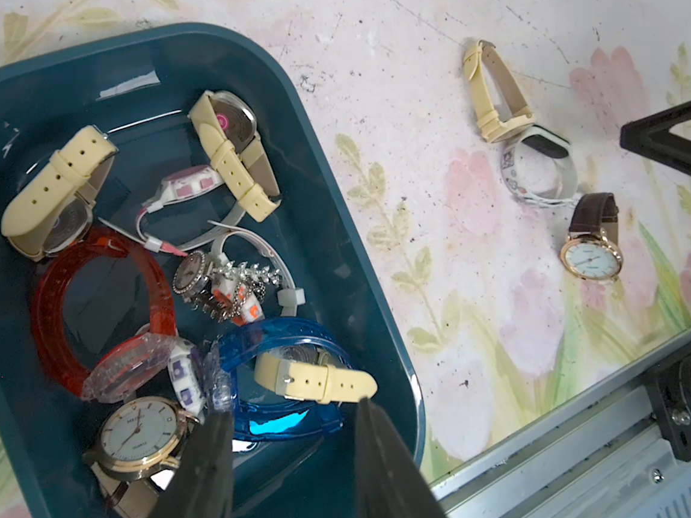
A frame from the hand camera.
Would it be wrong to say the gripper is to the right of the cream-strapped watch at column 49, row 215 in the wrist camera image?
A. no
B. yes
A.
Pushing the cream-strapped watch leftward: does that bring it nearer the image centre?
A. yes
B. no
B.
